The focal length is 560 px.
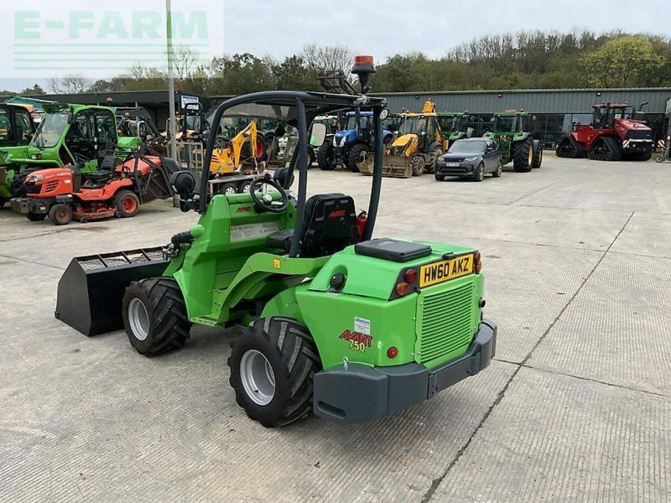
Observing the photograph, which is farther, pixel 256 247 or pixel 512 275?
pixel 512 275

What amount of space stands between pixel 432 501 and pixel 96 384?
8.29ft

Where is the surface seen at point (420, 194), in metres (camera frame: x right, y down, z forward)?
(2.32, -1.57, 15.33)

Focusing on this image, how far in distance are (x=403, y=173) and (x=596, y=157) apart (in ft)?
47.4

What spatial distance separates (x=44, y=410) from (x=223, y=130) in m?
17.2

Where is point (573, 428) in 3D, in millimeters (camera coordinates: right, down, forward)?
(1481, 1105, 3484)

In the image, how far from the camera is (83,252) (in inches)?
322

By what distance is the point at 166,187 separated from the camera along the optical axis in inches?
472

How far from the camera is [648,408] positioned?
3740mm

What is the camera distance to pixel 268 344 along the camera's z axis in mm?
3256

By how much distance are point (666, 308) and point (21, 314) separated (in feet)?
21.2

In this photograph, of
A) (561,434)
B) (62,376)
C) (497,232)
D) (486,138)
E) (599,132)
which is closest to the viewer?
(561,434)

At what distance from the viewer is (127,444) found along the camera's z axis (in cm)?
325

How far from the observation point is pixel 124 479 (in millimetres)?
2918

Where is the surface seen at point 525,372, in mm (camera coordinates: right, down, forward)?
(1452, 927, 4273)

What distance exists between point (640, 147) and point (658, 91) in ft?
28.5

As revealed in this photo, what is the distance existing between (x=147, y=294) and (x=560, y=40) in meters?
63.1

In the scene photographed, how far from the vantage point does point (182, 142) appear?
1684cm

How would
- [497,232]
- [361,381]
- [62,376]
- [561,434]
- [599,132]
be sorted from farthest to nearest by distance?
1. [599,132]
2. [497,232]
3. [62,376]
4. [561,434]
5. [361,381]

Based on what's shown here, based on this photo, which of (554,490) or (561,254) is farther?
(561,254)

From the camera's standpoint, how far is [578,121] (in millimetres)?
35906

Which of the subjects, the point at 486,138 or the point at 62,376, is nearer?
the point at 62,376

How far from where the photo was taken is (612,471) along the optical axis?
9.96ft
